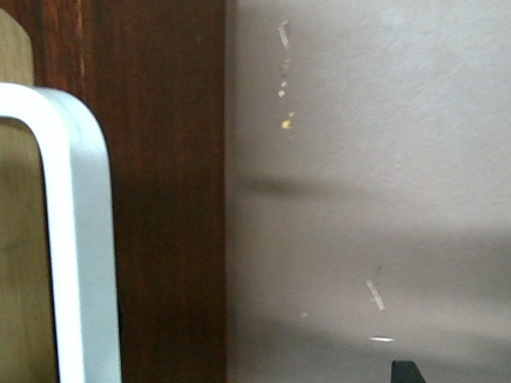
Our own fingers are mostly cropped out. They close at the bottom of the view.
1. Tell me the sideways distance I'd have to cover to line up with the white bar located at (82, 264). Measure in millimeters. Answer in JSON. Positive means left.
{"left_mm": 38}
